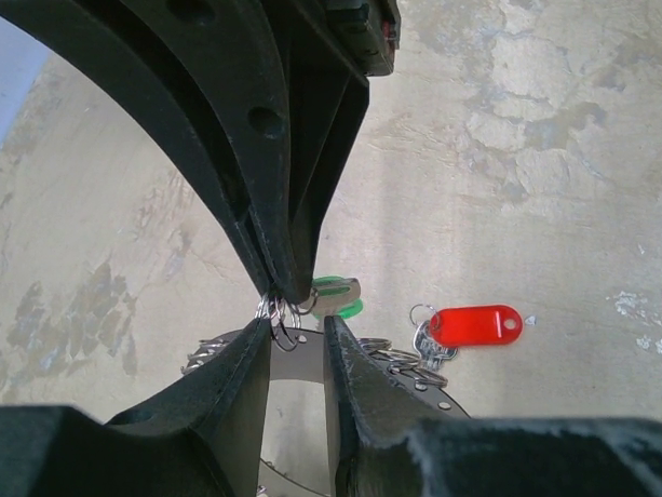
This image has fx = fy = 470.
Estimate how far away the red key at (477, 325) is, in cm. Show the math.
True span ≈ 4.9 cm
Opposite edges: (429, 329), (521, 323)
Apparent span = √((521 − 429)² + (329 − 323)²) = 92 px
Depth = focal length × true span ÷ apparent span = 470 × 4.9 ÷ 92 = 25.0 cm
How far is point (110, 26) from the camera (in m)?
0.09
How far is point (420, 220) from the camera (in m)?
0.30
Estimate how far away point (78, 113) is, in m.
0.53
